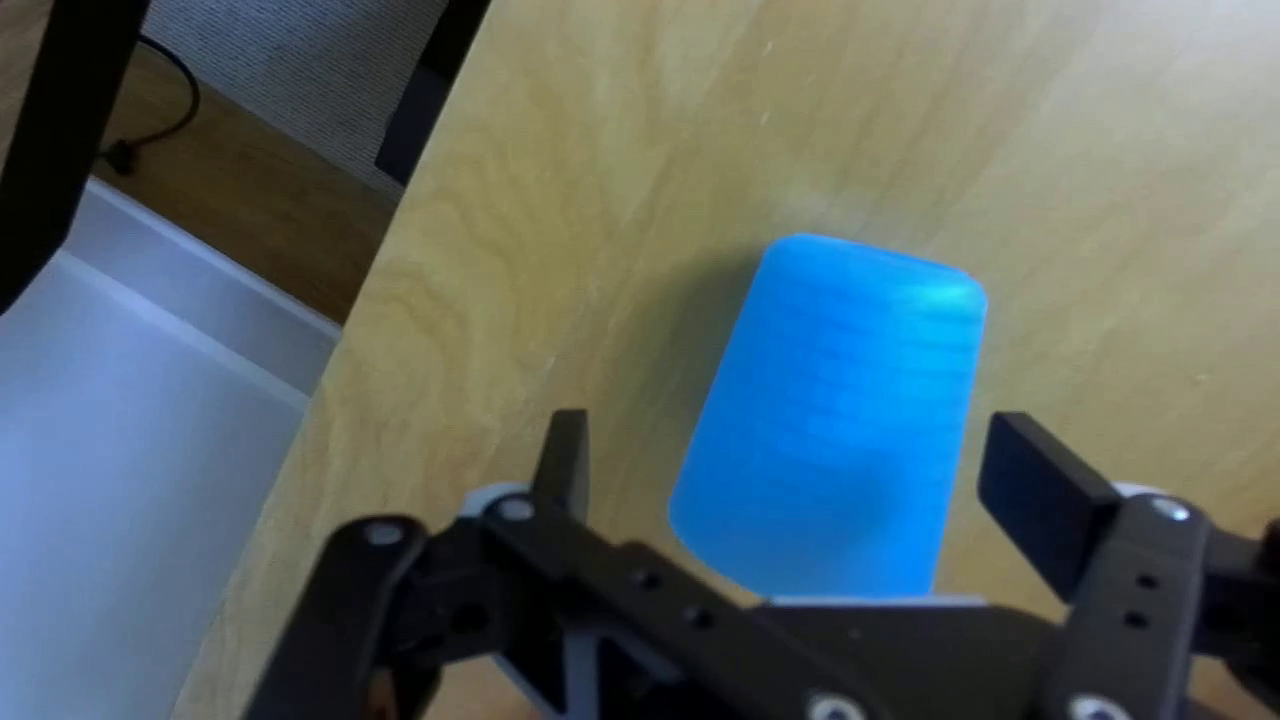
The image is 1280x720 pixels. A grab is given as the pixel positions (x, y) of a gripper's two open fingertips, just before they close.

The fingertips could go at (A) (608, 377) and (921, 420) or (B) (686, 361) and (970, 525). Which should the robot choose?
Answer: B

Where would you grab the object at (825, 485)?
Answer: [[674, 377], [991, 441]]

